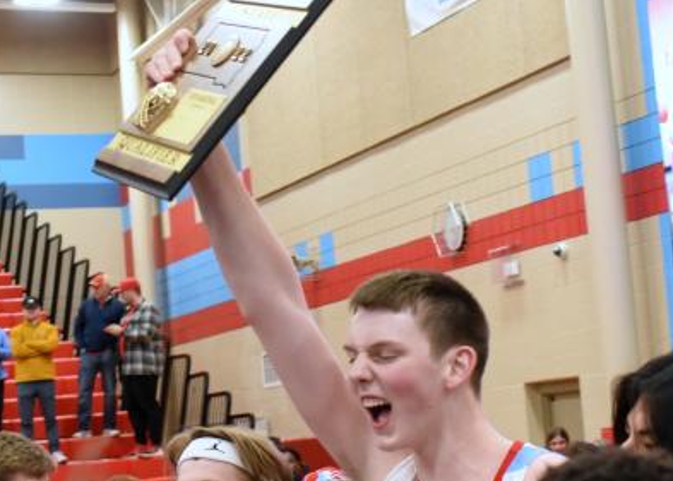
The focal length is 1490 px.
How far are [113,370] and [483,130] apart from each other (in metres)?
5.54

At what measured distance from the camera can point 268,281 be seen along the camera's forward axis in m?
3.50

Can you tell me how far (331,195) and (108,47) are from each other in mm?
8820

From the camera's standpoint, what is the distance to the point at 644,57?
10857 millimetres

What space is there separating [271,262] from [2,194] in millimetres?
18303

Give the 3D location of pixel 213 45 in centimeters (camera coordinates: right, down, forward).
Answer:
(-26, -41, 323)

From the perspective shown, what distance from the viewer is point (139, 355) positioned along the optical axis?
1527cm

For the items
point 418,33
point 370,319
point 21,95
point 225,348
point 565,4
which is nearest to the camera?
point 370,319

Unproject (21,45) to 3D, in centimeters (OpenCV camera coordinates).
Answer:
(-472, -291, 2285)

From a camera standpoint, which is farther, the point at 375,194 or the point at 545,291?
the point at 375,194

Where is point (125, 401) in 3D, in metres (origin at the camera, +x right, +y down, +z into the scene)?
(-2.21, 1.70, 15.70)

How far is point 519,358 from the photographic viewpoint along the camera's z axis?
479 inches

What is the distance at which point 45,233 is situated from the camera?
67.8 feet

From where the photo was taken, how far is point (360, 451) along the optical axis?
363 centimetres

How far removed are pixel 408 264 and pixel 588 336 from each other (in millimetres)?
2910

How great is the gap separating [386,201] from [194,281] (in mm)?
5152

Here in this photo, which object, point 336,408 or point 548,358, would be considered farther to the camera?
point 548,358

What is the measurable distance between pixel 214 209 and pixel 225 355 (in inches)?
572

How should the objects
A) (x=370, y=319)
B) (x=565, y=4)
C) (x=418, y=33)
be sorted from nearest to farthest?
(x=370, y=319), (x=565, y=4), (x=418, y=33)

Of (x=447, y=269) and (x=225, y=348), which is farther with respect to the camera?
(x=225, y=348)

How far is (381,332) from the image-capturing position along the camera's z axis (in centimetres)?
341

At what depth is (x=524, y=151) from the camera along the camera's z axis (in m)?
12.3

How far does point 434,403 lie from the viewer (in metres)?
3.33
